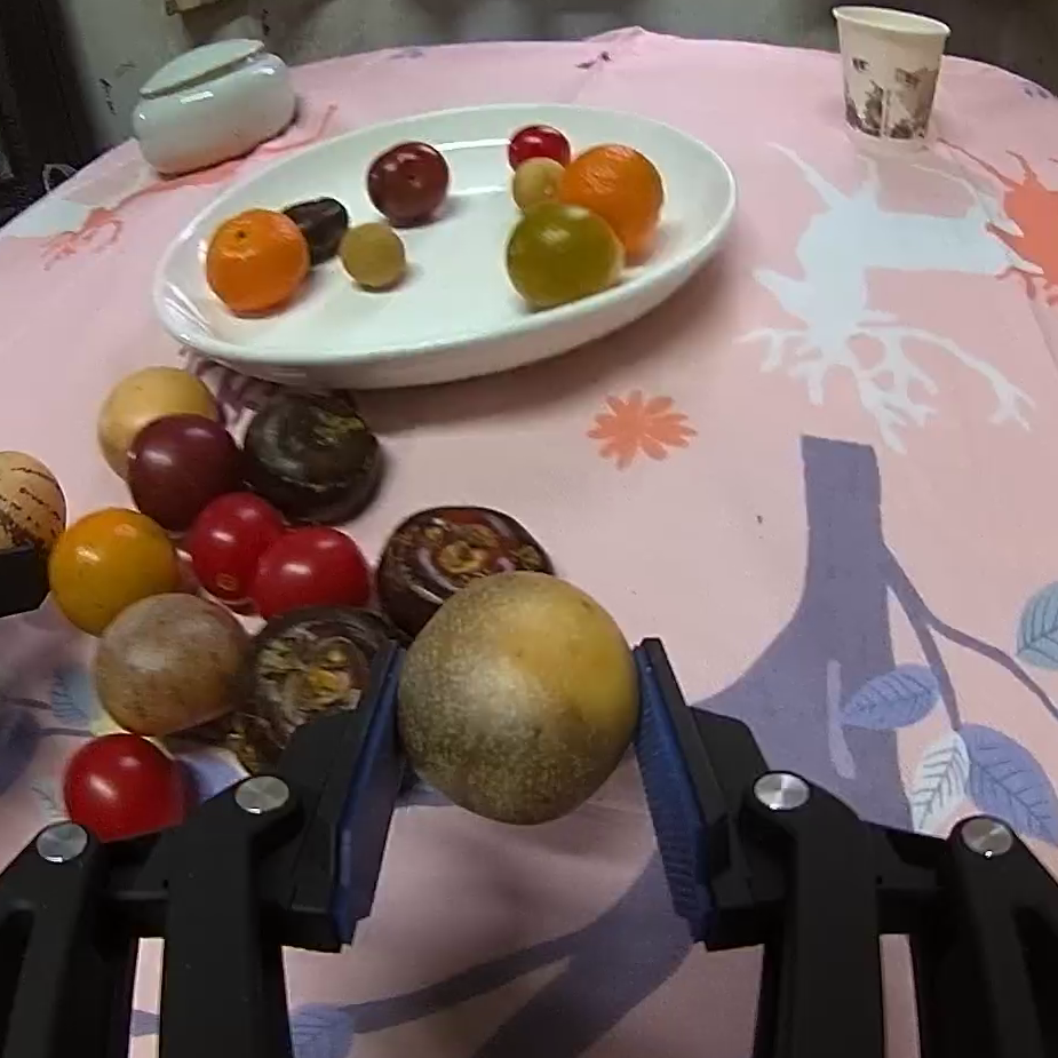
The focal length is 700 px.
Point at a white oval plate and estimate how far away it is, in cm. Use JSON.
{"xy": [347, 352], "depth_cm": 19.9}
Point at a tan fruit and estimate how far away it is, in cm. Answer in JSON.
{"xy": [518, 683], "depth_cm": 9.9}
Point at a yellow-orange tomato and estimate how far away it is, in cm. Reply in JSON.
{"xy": [111, 558], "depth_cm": 15.8}
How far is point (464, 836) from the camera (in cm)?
13.8
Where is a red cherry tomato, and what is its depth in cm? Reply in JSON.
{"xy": [315, 564], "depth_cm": 16.6}
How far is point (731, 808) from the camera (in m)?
0.075
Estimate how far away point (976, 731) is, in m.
0.133
